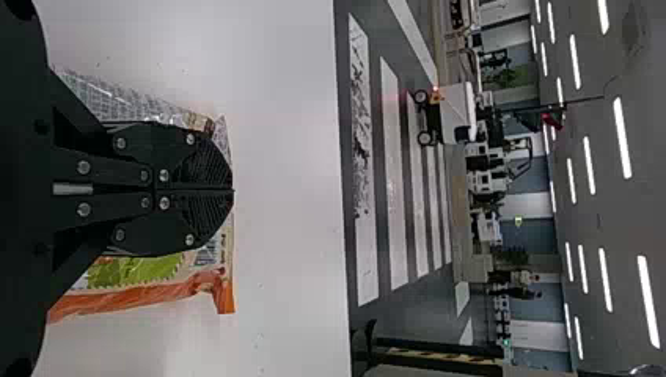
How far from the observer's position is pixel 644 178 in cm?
456.9

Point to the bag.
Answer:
(150, 299)

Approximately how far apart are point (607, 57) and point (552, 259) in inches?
371.96

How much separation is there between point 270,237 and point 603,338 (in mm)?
9718

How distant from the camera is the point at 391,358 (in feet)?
6.822

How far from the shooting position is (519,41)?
45.717ft

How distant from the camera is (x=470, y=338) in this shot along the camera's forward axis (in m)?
7.396

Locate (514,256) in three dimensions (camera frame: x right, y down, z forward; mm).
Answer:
(6896, 2736, 13299)

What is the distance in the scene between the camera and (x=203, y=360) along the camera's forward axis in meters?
0.297

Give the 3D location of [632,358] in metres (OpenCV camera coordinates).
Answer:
(4.959, 2.904, 5.728)

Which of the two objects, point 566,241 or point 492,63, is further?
point 492,63

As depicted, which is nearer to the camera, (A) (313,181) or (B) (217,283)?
(B) (217,283)

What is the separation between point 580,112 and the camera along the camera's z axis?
7587 mm

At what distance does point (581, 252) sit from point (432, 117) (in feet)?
23.716

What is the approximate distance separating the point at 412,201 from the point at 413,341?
5.877 ft

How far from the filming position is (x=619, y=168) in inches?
214.58

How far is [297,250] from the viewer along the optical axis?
1.452 feet

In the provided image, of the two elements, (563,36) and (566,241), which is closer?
(563,36)
